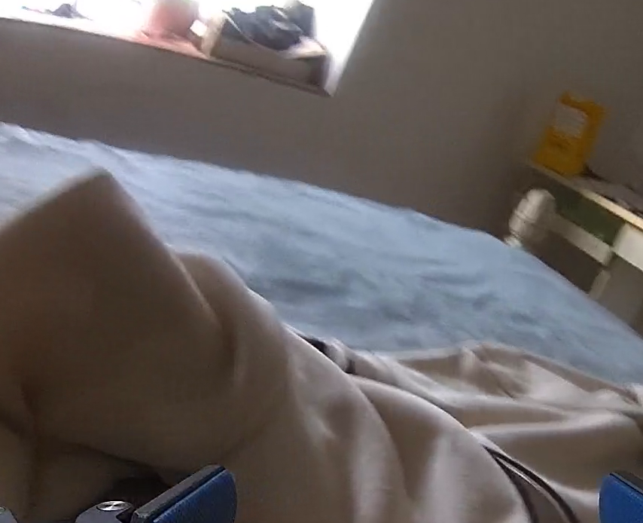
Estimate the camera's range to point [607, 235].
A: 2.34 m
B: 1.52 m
B
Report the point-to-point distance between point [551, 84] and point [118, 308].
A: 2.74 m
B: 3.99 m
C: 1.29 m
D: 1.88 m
D
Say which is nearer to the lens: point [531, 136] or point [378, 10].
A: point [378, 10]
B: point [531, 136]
A
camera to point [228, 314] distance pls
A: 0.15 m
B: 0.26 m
B
